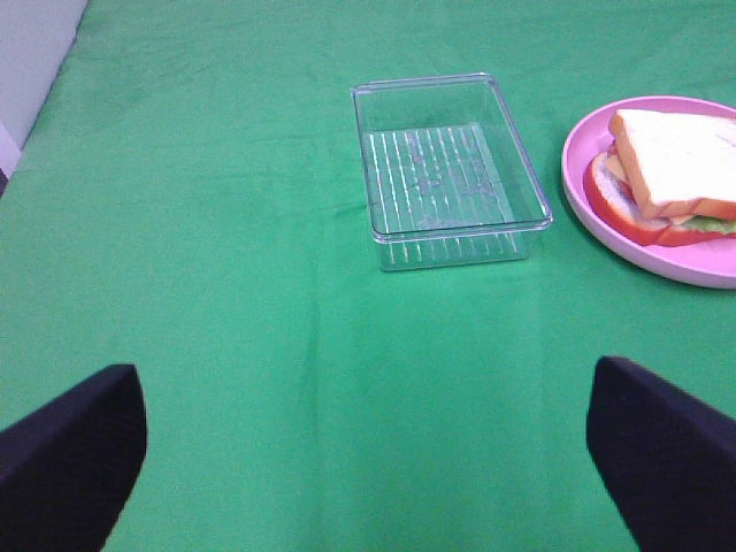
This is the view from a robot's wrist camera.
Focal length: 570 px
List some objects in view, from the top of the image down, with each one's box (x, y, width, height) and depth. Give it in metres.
1. clear plastic container: [352, 74, 200, 196], 0.512 m
2. pink plate: [561, 95, 175, 194], 0.440 m
3. sandwich: [583, 109, 153, 137], 0.440 m

